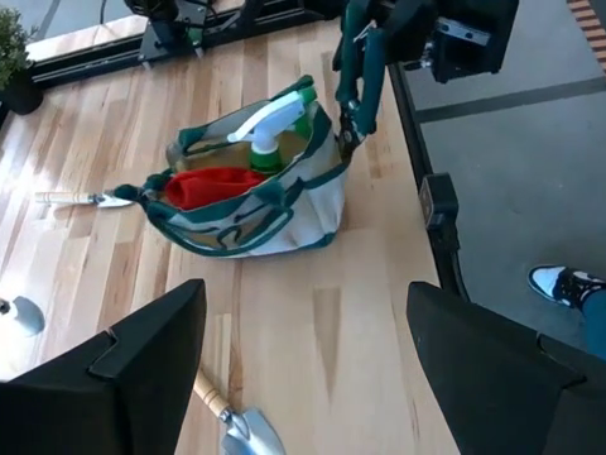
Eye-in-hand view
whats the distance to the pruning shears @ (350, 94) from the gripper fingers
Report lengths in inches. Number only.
10.4

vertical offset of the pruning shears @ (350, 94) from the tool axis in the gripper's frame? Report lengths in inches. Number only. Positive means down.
-1.8

